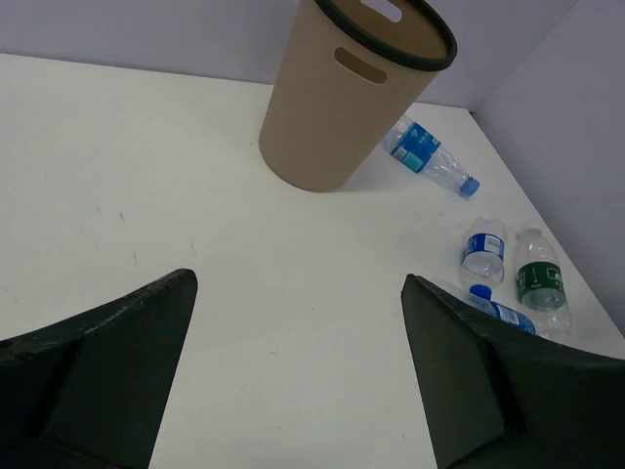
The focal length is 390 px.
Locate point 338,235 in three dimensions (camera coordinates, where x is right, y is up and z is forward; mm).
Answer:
(37, 3, 554)

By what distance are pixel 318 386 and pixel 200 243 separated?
0.707ft

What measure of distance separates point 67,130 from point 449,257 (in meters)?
0.57

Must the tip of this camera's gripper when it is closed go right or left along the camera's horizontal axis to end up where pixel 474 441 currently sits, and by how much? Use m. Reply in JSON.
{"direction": "right", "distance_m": 0.042}

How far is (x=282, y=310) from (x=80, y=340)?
0.39 m

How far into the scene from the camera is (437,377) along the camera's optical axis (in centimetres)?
10.8

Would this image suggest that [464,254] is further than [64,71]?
Yes

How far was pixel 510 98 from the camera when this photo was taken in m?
0.89

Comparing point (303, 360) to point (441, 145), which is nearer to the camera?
point (303, 360)

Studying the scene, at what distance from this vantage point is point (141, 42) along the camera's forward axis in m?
0.54

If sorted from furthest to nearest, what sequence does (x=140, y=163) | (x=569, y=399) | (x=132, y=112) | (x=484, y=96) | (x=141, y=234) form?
(x=484, y=96) > (x=132, y=112) > (x=140, y=163) > (x=141, y=234) > (x=569, y=399)

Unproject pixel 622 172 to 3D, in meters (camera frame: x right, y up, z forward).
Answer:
(0.586, 0.124, 0.717)

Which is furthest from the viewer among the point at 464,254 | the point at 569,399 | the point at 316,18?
the point at 464,254

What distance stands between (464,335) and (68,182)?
1.563 ft

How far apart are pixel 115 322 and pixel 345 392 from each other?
0.39 meters

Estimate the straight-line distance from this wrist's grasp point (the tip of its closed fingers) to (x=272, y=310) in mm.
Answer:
314

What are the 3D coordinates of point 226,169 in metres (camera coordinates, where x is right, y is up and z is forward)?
(-0.121, 0.096, 0.537)

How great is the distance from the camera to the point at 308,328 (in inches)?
18.06

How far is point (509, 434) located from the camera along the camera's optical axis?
6.9 centimetres

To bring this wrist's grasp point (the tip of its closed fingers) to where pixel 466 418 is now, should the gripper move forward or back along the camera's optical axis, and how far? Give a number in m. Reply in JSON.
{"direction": "back", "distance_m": 0.062}

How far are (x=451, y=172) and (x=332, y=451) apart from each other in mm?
534

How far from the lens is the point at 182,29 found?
548 mm

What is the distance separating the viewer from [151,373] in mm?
112

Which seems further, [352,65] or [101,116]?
[101,116]

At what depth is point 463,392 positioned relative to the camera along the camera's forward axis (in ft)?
0.29

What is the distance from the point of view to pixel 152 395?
11.3 centimetres

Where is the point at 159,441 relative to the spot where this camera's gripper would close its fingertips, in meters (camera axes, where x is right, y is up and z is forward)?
(-0.132, -0.166, 0.192)
